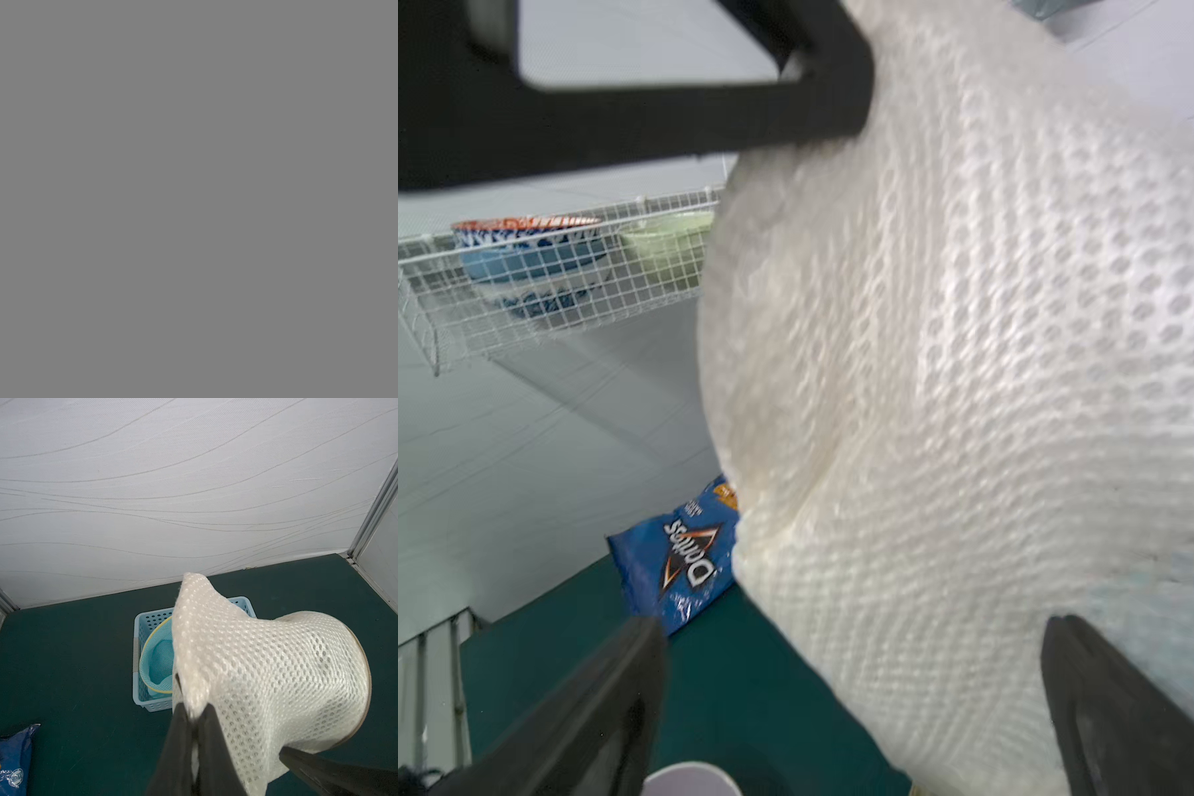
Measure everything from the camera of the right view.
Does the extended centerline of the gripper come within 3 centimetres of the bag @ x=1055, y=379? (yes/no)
no
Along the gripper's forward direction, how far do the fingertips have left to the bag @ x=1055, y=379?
0.021 metres
